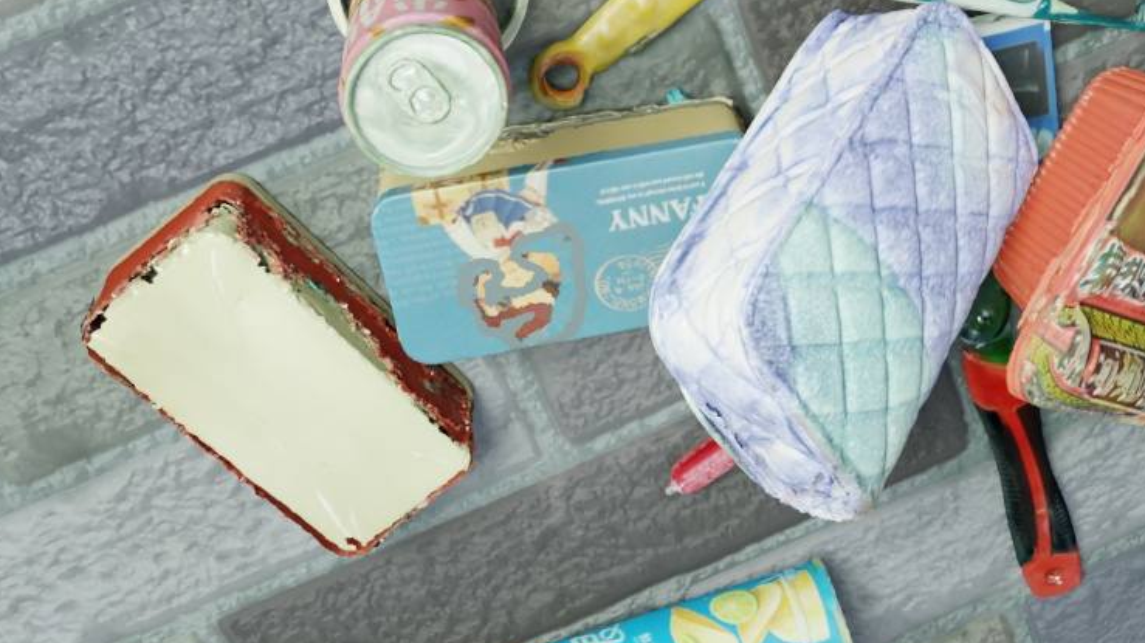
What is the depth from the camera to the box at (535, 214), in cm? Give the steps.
Opposite edges: (372, 210), (737, 144)
True size parallel to the image plane ≈ 16.5 cm
Size in the image = √((737 - 372)² + (210 - 144)²) = 371 px
Focal length ≈ 1420 px
Depth = focal length × true size / size in the image = 1420 × 16.5 / 371 = 63.2 cm
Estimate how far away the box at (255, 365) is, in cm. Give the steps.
Opposite edges: (143, 241), (426, 506)
True size parallel to the image plane ≈ 17.2 cm
Size in the image = √((426 - 143)² + (506 - 241)²) = 388 px
Depth = focal length × true size / size in the image = 1420 × 17.2 / 388 = 62.9 cm
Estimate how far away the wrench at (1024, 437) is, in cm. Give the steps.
Opposite edges: (978, 289), (1057, 596)
True size parallel to the image plane ≈ 16.4 cm
Size in the image = √((1057 - 978)² + (596 - 289)²) = 317 px
Depth = focal length × true size / size in the image = 1420 × 16.4 / 317 = 73.5 cm
